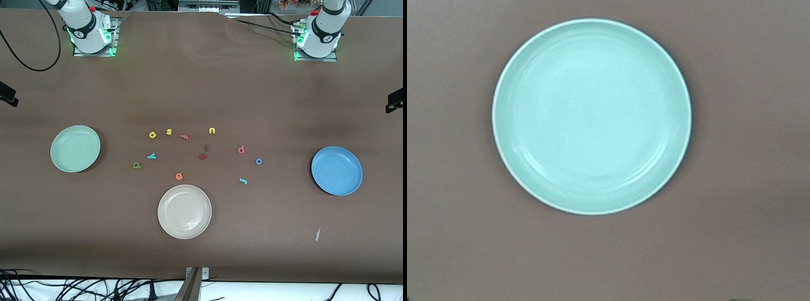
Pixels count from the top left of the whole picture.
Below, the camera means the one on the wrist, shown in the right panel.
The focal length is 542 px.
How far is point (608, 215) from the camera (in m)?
0.580
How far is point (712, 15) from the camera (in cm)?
54.4
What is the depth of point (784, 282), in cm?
58.9
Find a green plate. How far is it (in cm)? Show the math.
Location: (590, 116)
Opposite edges: (522, 46), (661, 186)
Span in pixels = sqrt((661 - 522)^2 + (186 - 46)^2) = 197 px
True span: about 19.9 cm
Distance = focal length * true span / span in pixels = 542 * 19.9 / 197 = 54.8 cm
